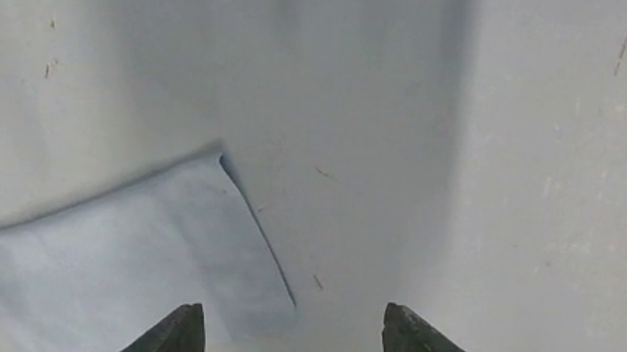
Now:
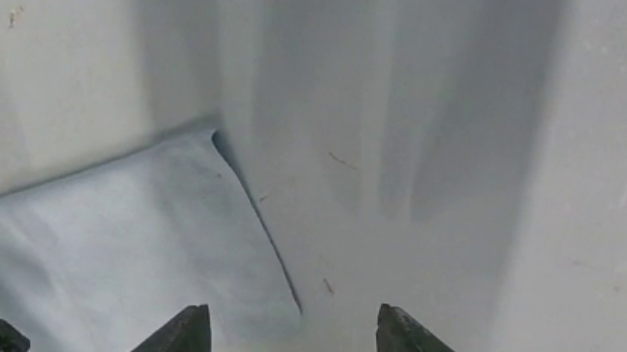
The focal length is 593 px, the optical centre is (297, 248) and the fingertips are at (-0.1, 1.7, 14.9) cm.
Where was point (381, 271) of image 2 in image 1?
[364, 265]
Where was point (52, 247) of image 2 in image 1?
[71, 264]
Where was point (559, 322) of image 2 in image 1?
[508, 296]
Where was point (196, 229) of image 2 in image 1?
[203, 240]
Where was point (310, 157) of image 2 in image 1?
[300, 173]
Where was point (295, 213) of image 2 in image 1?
[289, 220]
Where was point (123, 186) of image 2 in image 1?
[139, 206]
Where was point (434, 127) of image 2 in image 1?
[397, 142]
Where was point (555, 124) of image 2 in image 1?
[488, 135]
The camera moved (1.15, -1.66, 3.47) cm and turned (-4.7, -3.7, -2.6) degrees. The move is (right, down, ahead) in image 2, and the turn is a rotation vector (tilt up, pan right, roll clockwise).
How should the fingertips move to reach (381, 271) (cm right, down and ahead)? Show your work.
Same point in image 1: (364, 265)
Lens distortion: small
Corrected for the turn = (364, 265) rotated by (4.7, 3.7, 2.6) degrees = (403, 220)
Disparity in y = 220 - 271 = -51 px
Pixels from centre = 220 - 248 = -28 px
Depth = (focal length · move down - pixels from centre · move ahead) / disparity = (593 · (-1.66) - (-28) · 3.47) / (-51) = (-984.38 - (-97.16)) / (-51) = -887.22 / (-51) = 17.4 cm
Right of the camera = (x - centre x) · depth / focal length = (381 - 297) · 17.4 / 593 = 2.5 cm
Down from the camera = (y - centre y) · depth / focal length = (271 - 248) · 17.4 / 593 = 0.7 cm
Offset = (right, down, depth) - fingertips = (2.5, 0.7, 17.4) - (-0.1, 1.7, 14.9) = (2.6, -1.0, 2.5) cm
Between the fingers? no
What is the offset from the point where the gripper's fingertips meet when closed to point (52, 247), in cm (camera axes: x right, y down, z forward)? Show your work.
Same point in image 1: (71, 264)
Lens distortion: small
Corrected for the turn = (71, 264) rotated by (4.7, 3.7, 2.6) degrees = (114, 206)
Disparity in x = 114 - 52 = 62 px
Pixels from centre = 114 - 297 = -183 px
Depth = (focal length · move right - pixels from centre · move ahead) / disparity = (593 · 1.15 - (-183) · 3.47) / 62 = (681.95 - (-635.01)) / 62 = 1316.96 / 62 = 21.2 cm
Right of the camera = (x - centre x) · depth / focal length = (52 - 297) · 21.2 / 593 = -8.8 cm
Down from the camera = (y - centre y) · depth / focal length = (247 - 248) · 21.2 / 593 = 0.0 cm
Offset = (right, down, depth) - fingertips = (-8.8, 0.0, 21.2) - (-0.1, 1.7, 14.9) = (-8.7, -1.7, 6.3) cm
Between the fingers? no
